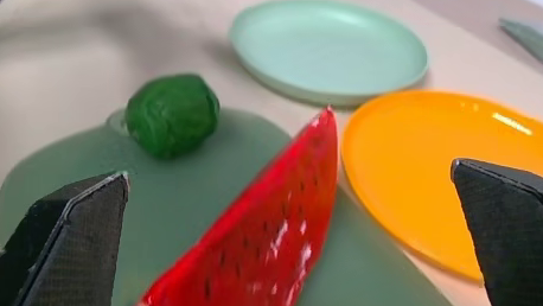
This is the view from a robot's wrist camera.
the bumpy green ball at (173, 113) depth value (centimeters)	30.8
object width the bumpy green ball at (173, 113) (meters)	0.064
